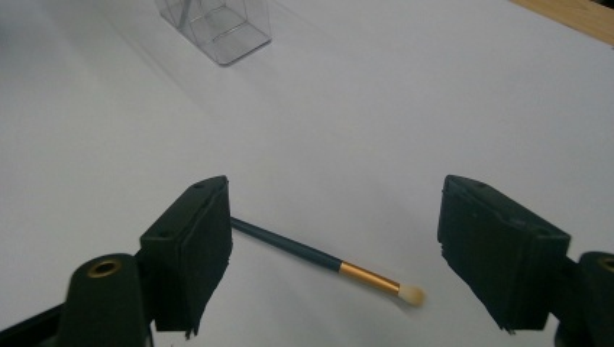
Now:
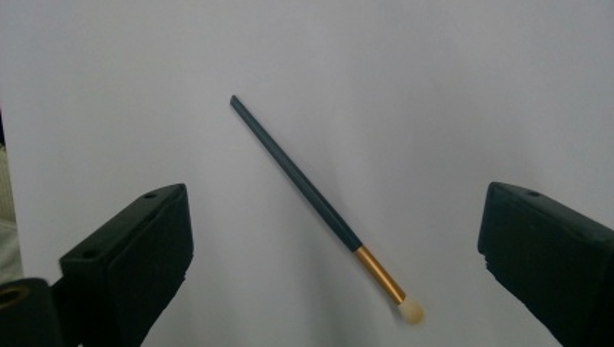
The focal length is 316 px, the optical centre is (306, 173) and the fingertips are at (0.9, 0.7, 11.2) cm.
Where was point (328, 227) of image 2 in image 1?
[308, 263]
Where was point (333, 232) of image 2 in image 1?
[317, 264]
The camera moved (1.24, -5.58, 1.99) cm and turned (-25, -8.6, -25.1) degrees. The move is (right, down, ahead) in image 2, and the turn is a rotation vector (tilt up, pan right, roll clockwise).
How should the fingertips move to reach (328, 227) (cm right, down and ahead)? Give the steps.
Same point in image 1: (308, 263)
Lens distortion: small
Corrected for the turn = (308, 263) rotated by (25, 8.6, 25.1) degrees = (346, 129)
Shift in y = 129 - 227 = -98 px
Pixels from centre = 129 - 173 = -44 px
Depth = (focal length · move down - pixels from centre · move ahead) / shift = (316 · (-5.58) - (-44) · 1.99) / (-98) = (-1763.28 - (-87.56)) / (-98) = -1675.72 / (-98) = 17.1 cm
Right of the camera = (x - centre x) · depth / focal length = (328 - 306) · 17.1 / 316 = 1.2 cm
Down from the camera = (y - centre y) · depth / focal length = (227 - 173) · 17.1 / 316 = 2.9 cm
Offset = (right, down, depth) - fingertips = (1.2, 2.9, 17.1) - (0.9, 0.7, 11.2) = (0.3, 2.2, 5.9) cm
Between the fingers? no
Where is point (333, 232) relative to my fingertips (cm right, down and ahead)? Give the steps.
Same point in image 1: (317, 264)
Lens distortion: small
Corrected for the turn = (317, 264) rotated by (25, 8.6, 25.1) degrees = (354, 134)
Shift in y = 134 - 232 = -98 px
Pixels from centre = 134 - 173 = -39 px
Depth = (focal length · move down - pixels from centre · move ahead) / shift = (316 · (-5.58) - (-39) · 1.99) / (-98) = (-1763.28 - (-77.61)) / (-98) = -1685.67 / (-98) = 17.2 cm
Right of the camera = (x - centre x) · depth / focal length = (333 - 306) · 17.2 / 316 = 1.5 cm
Down from the camera = (y - centre y) · depth / focal length = (232 - 173) · 17.2 / 316 = 3.2 cm
Offset = (right, down, depth) - fingertips = (1.5, 3.2, 17.2) - (0.9, 0.7, 11.2) = (0.6, 2.5, 6.0) cm
Between the fingers? no
